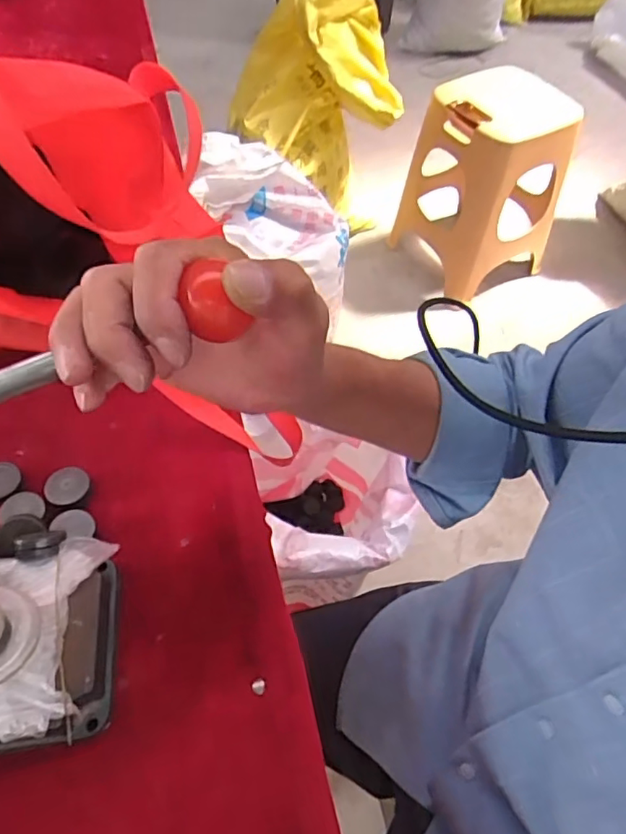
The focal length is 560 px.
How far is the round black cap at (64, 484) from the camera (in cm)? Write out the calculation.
Edges: (43, 486), (90, 486)
Real size ≈ 3.7 cm
Apparent size = 90 - 43 = 47 px
Distance from the camera = focal length · real size / apparent size = 560 · 3.7 / 47 = 44.1 cm
